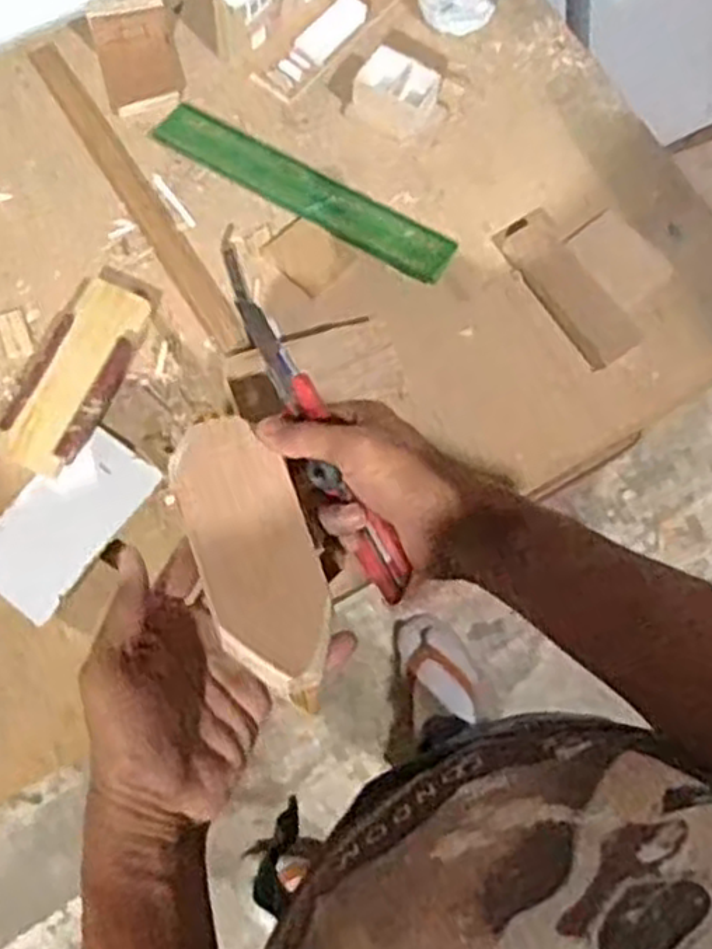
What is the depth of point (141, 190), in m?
0.72
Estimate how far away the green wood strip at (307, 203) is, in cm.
72.9
